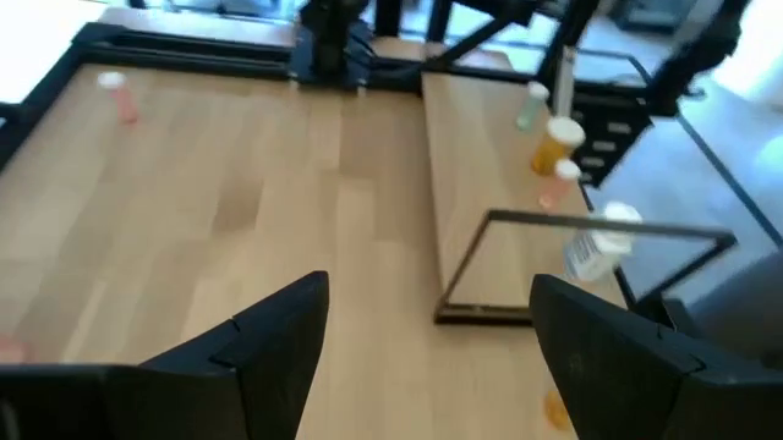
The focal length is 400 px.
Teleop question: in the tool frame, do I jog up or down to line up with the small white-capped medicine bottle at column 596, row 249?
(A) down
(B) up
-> A
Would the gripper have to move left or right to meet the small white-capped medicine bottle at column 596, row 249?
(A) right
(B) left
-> A
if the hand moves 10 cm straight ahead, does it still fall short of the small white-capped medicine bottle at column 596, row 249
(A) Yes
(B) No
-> A
